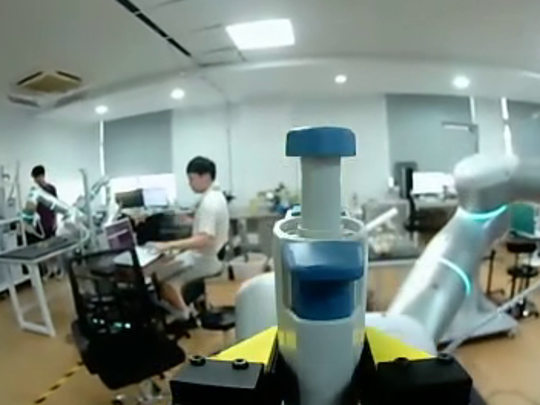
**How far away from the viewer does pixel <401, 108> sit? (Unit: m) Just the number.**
5.0

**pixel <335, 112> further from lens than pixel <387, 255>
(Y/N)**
Y.

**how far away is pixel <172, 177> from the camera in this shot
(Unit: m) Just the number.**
5.6

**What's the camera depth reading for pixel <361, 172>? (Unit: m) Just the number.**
5.1

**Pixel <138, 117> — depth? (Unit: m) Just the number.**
5.6

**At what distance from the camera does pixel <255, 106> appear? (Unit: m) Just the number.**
5.3

